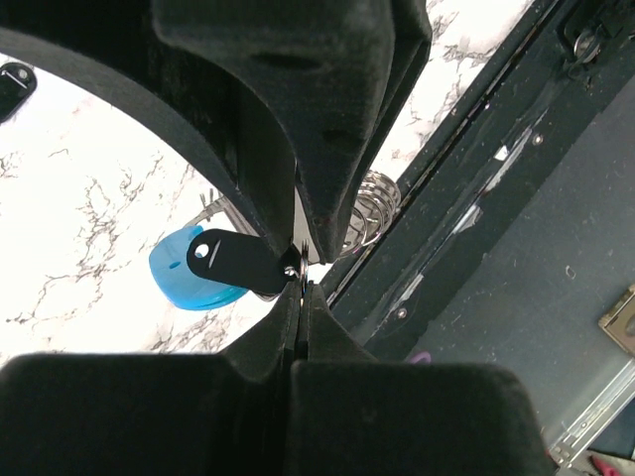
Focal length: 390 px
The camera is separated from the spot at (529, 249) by 46.7 centimeters.
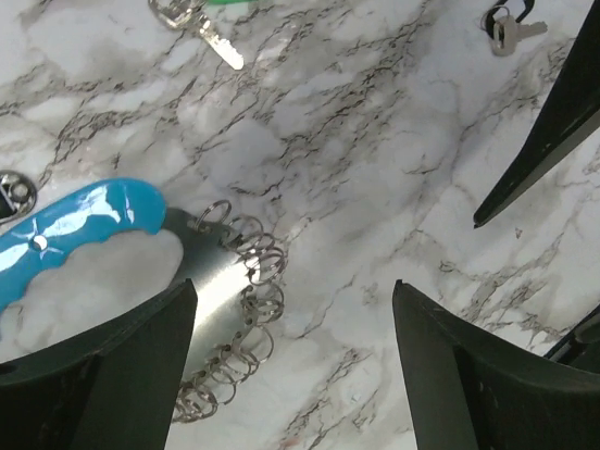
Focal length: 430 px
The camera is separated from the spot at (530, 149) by 16.0 centimeters.
